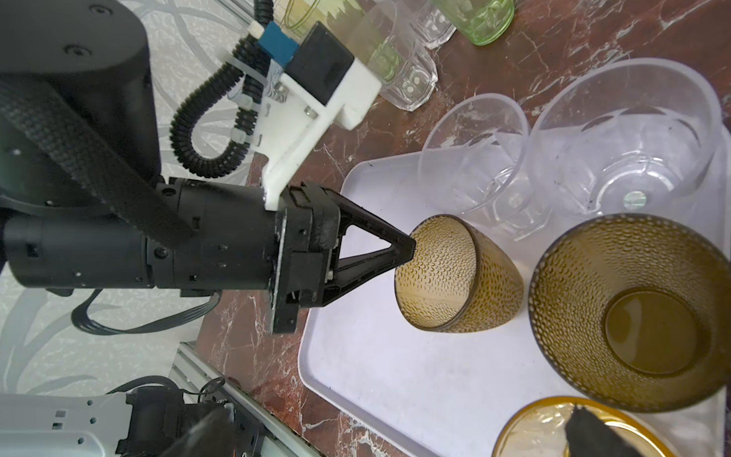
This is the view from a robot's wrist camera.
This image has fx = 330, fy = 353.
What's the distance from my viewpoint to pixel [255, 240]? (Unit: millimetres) 182
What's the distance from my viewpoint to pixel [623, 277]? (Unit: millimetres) 190
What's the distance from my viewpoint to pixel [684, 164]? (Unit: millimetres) 190
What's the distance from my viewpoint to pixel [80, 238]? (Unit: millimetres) 158
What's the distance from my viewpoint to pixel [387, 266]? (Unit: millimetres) 236
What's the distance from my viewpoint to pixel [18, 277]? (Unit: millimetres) 155
